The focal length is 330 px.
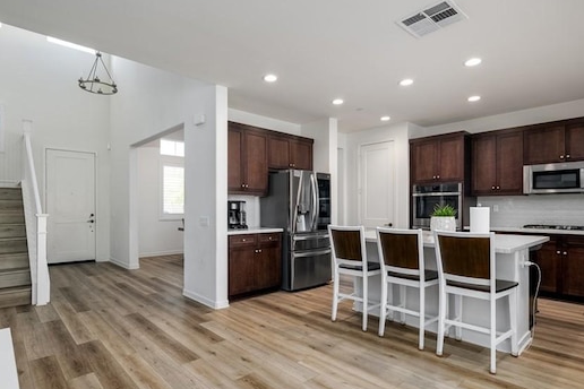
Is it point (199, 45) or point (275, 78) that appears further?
point (275, 78)

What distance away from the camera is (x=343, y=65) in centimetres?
353

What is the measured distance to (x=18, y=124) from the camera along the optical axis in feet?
20.7

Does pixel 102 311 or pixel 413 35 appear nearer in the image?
pixel 413 35

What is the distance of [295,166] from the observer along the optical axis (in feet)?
17.8

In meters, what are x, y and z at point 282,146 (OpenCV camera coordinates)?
(-0.17, -0.74, 5.23)

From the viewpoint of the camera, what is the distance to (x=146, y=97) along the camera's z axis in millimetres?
5784

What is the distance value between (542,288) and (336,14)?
14.5 feet

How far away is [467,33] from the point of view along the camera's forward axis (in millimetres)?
2942

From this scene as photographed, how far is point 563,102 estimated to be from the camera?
4.97 metres

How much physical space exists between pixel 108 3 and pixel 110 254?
236 inches

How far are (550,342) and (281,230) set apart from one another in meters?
3.10

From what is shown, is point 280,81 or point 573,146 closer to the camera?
point 280,81

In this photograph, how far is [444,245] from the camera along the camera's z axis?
8.96ft

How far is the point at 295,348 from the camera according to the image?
2.82m

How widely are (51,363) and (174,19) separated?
2.86 metres

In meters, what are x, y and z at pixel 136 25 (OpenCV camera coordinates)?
(-1.26, -1.36, 2.67)

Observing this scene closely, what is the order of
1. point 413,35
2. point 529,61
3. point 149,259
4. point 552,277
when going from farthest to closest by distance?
1. point 149,259
2. point 552,277
3. point 529,61
4. point 413,35

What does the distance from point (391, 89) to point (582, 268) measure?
10.6ft

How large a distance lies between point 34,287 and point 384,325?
13.5 feet

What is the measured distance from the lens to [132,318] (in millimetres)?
3486

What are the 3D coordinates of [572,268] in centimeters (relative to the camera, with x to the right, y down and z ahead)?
(349, 94, 436)

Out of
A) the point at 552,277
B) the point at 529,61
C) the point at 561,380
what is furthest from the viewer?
the point at 552,277
